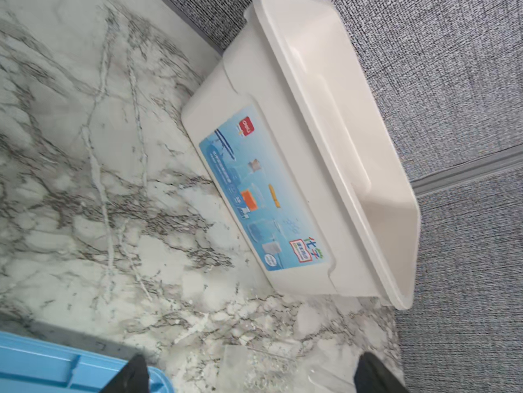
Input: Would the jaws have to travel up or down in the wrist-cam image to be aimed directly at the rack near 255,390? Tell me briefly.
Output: In the picture, down.
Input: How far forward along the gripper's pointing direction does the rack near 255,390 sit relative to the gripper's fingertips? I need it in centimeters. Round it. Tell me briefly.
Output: About 14 centimeters, forward only.
